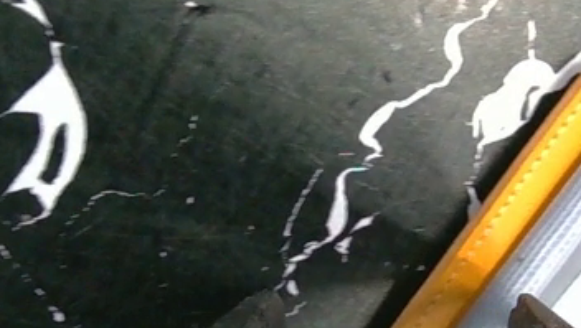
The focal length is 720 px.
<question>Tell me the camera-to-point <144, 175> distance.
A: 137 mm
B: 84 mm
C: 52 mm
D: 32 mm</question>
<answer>A: 137 mm</answer>
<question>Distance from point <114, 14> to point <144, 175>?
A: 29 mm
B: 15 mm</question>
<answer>A: 29 mm</answer>
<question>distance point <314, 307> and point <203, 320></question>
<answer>23 mm</answer>
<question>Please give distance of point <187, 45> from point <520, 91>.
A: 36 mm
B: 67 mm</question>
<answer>B: 67 mm</answer>
